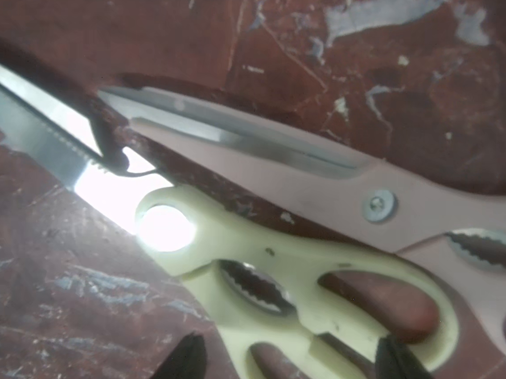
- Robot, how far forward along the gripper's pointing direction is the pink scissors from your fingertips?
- Approx. 0.021m.
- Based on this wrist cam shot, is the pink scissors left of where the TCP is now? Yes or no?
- No.
